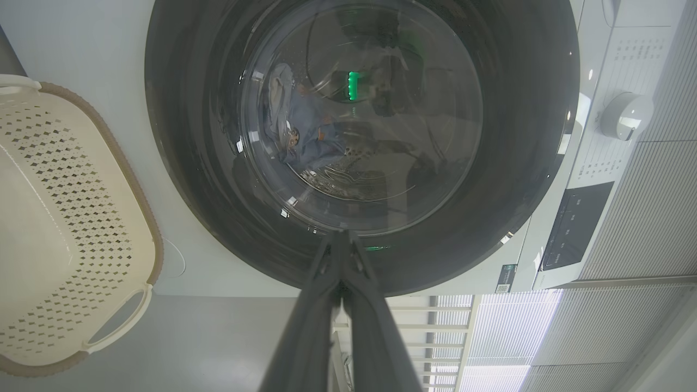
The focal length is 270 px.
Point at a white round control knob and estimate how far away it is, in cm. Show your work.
Position in the image: (625, 115)
Opposite edges: (619, 138), (633, 93)
Span in pixels = sqrt((633 - 619)^2 + (138 - 93)^2) = 47 px
True span: about 5.2 cm
Distance from the camera = focal length * true span / span in pixels = 270 * 5.2 / 47 = 29.9 cm
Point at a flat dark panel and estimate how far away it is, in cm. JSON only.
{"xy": [571, 229], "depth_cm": 39.4}
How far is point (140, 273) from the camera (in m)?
0.393
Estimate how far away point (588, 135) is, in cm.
32.1
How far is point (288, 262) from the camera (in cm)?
39.4
